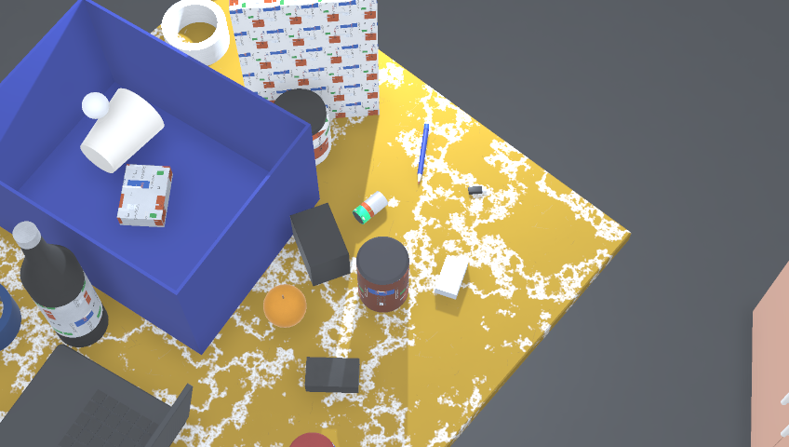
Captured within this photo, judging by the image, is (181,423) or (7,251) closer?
(181,423)

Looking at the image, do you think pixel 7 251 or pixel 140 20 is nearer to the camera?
pixel 7 251

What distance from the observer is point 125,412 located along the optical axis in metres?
1.663

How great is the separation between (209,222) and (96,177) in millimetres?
196

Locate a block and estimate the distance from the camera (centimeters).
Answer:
(332, 374), 167.3 centimeters

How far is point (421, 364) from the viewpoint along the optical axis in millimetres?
1707

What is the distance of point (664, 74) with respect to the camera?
2.905 metres

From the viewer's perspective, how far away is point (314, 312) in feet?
5.717

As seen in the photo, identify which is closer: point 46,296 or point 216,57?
point 46,296

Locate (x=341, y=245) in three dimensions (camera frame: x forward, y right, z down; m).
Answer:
(1.713, -0.077, 0.031)

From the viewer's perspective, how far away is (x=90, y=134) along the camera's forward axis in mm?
1789

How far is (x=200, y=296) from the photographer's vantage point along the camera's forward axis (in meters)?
1.592

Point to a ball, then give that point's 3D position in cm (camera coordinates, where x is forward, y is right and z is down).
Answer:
(95, 105), at (176.9, -44.3, -17.4)

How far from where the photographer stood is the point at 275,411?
1.677 m

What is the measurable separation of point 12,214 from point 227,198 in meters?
0.316

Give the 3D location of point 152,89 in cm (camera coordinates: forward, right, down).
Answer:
(185.0, -37.5, -20.7)

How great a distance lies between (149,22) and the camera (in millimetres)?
2973

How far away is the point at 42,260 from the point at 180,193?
1.151 ft

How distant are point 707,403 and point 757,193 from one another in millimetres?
534
